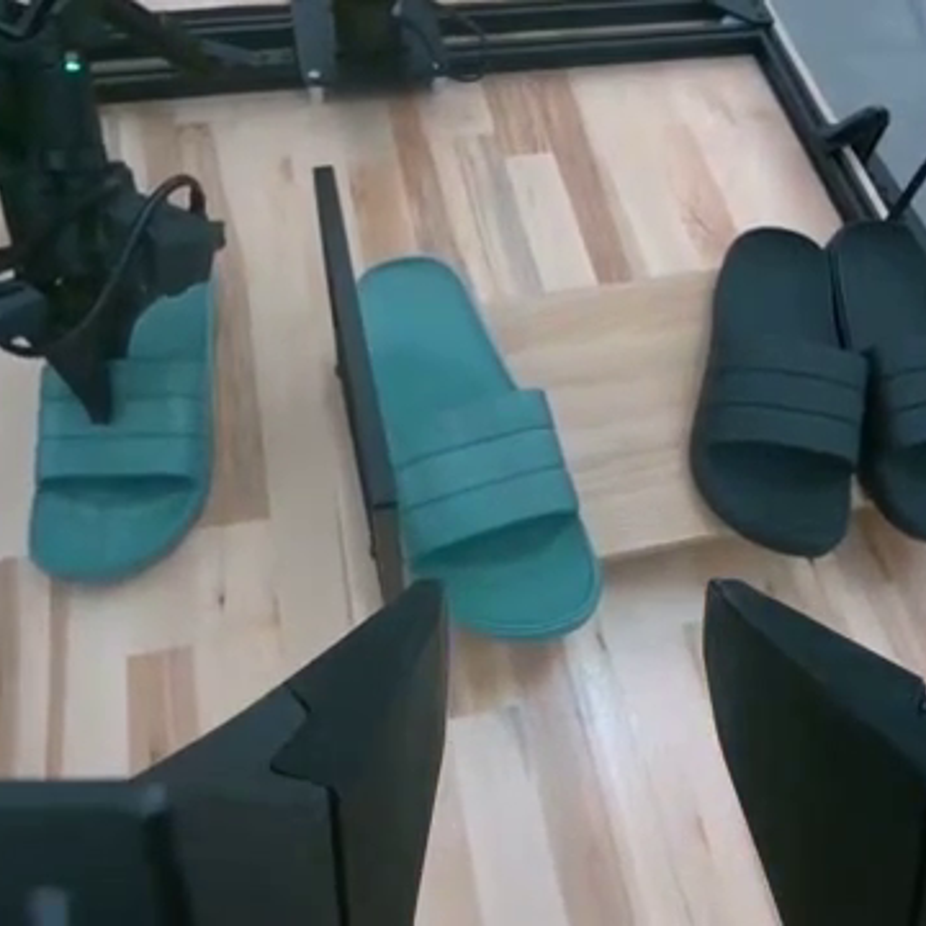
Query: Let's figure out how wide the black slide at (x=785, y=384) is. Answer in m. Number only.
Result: 0.092
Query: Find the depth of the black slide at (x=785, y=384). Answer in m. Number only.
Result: 0.498
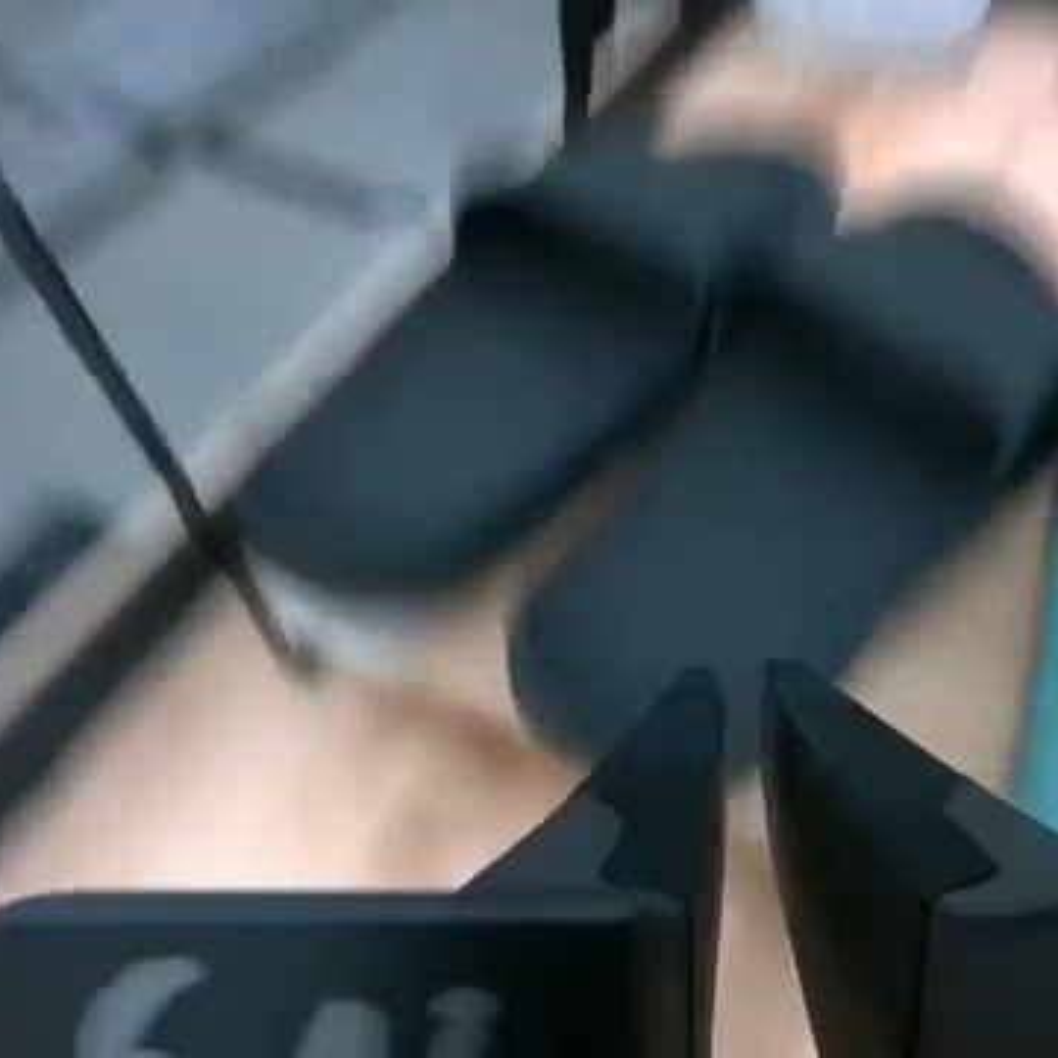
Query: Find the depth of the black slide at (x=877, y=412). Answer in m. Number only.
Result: 0.264
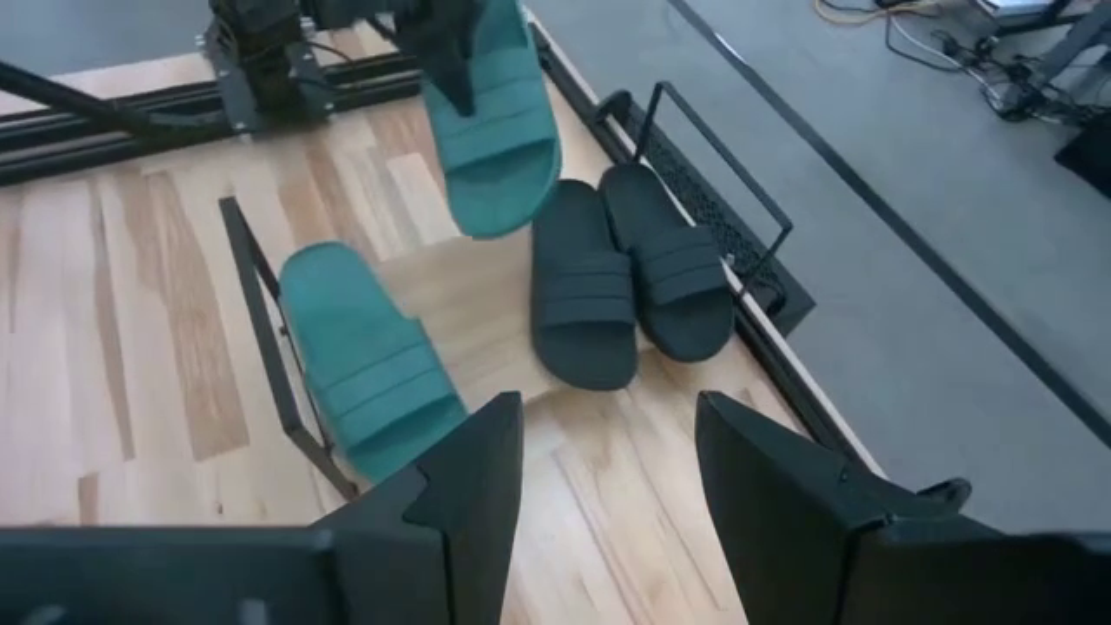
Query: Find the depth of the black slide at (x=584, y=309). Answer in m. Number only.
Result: 0.501
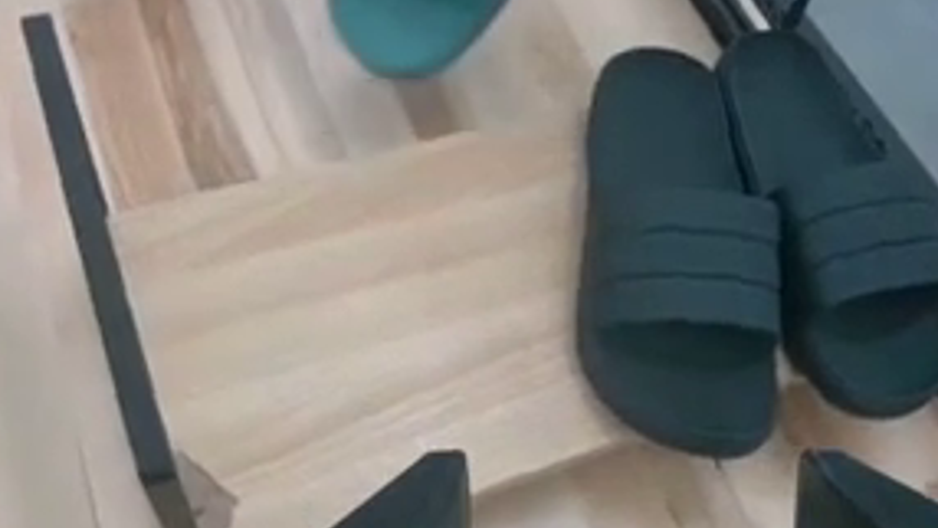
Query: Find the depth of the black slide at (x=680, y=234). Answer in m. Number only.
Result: 0.511
